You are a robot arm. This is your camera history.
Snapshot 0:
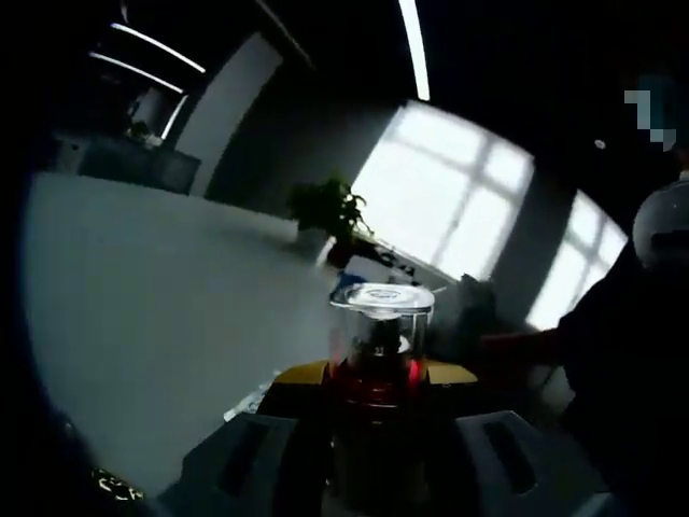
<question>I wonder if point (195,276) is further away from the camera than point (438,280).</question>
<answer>No</answer>
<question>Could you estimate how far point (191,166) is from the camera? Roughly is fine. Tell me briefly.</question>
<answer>Estimated at 4 ft.</answer>
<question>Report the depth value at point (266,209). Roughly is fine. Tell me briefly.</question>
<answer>Somewhere near 8 ft.</answer>
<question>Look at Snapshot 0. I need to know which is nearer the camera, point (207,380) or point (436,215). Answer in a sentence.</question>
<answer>I'd say point (207,380).</answer>
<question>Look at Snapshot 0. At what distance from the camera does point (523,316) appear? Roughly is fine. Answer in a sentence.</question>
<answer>The depth is 7 ft.</answer>
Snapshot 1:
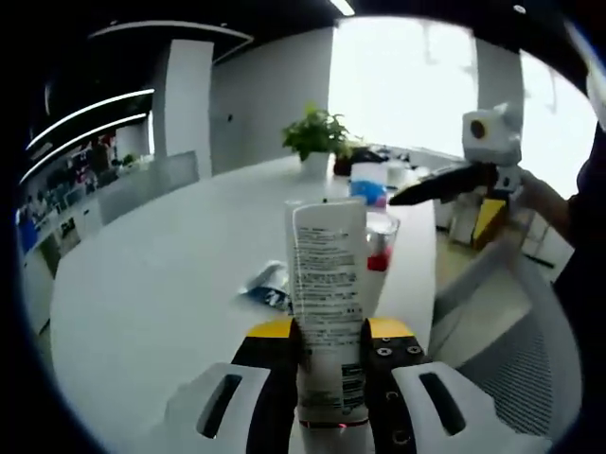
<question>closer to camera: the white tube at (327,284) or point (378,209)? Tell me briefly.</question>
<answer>the white tube at (327,284)</answer>
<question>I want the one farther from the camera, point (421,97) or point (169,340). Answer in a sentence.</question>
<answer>That's point (421,97).</answer>
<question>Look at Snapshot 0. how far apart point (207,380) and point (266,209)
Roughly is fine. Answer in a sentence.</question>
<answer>I get 9 ft.</answer>
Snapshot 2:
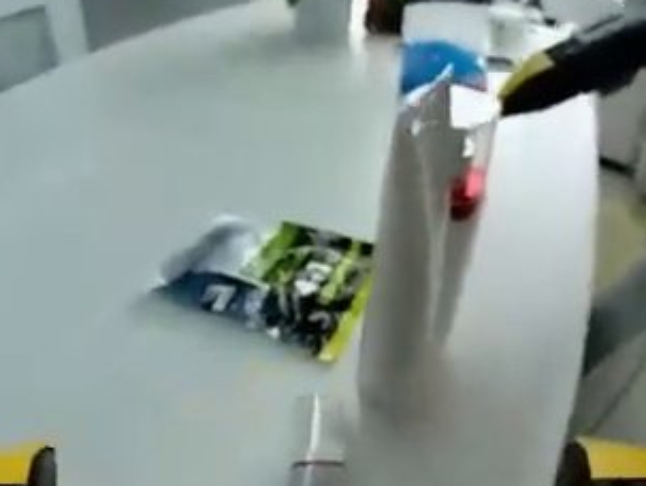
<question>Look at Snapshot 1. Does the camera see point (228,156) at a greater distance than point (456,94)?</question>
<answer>Yes</answer>
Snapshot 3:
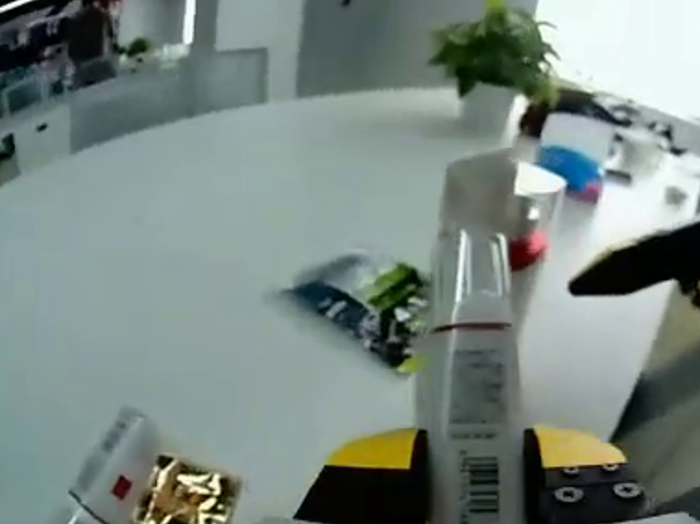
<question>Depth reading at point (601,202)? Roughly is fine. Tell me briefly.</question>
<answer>Maybe 2 ft.</answer>
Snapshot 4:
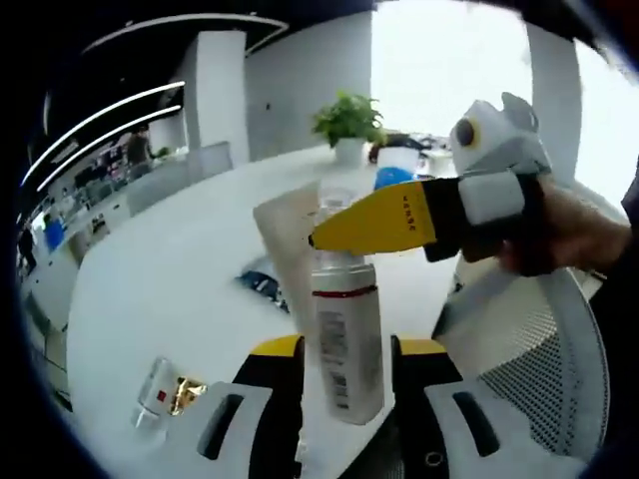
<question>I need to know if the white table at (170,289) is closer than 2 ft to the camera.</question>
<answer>Yes</answer>
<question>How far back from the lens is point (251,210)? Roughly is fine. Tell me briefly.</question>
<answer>2 ft.</answer>
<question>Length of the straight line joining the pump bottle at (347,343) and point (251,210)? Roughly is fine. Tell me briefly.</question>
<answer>About 2 ft, straight-line.</answer>
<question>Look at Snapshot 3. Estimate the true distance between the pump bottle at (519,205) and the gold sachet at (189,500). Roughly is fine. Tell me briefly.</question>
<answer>Approximately 1 ft.</answer>
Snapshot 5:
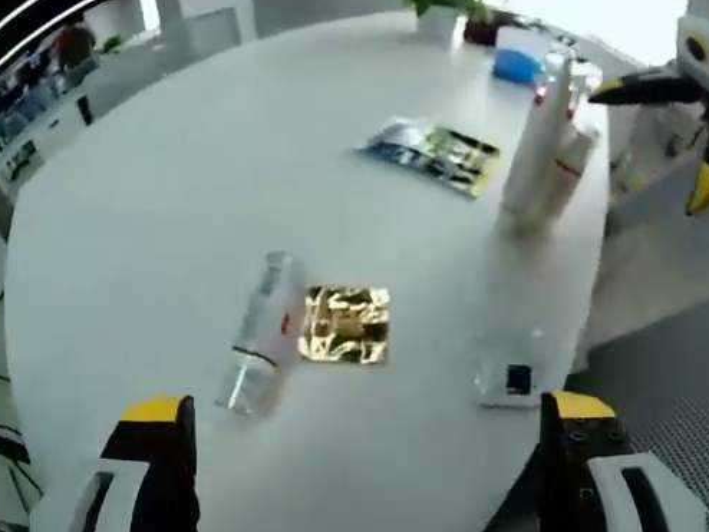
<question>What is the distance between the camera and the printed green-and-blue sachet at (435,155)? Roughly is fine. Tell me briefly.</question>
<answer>About 1 ft.</answer>
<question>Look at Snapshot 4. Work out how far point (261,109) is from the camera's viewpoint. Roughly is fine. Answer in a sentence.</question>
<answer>It's about 8 ft away.</answer>
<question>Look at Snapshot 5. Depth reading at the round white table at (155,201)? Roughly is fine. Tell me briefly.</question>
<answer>Estimated at 1 ft.</answer>
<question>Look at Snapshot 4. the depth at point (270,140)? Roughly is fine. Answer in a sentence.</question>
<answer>It's roughly 9 ft from the lens.</answer>
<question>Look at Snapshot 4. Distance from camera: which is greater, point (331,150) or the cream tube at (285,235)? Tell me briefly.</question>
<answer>Point (331,150), by depth.</answer>
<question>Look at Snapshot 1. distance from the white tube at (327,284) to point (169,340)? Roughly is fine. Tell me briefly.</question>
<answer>Straight line: 1 ft.</answer>
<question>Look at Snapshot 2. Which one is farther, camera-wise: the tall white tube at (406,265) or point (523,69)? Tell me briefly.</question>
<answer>Point (523,69), I'd say.</answer>
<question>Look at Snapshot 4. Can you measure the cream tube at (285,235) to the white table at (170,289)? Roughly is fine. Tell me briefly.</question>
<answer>approx 1 ft</answer>
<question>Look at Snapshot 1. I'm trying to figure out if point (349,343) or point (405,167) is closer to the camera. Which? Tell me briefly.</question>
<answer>Point (349,343), I think.</answer>
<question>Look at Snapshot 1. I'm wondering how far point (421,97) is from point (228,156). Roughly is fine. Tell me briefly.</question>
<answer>Looks like 9 ft.</answer>
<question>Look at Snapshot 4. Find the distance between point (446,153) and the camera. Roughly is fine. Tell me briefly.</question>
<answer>Somewhere near 3 ft.</answer>
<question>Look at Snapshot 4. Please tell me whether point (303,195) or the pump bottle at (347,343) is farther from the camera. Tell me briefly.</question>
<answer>Probably point (303,195).</answer>
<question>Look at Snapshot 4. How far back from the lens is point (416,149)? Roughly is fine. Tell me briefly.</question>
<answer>Somewhere near 4 ft.</answer>
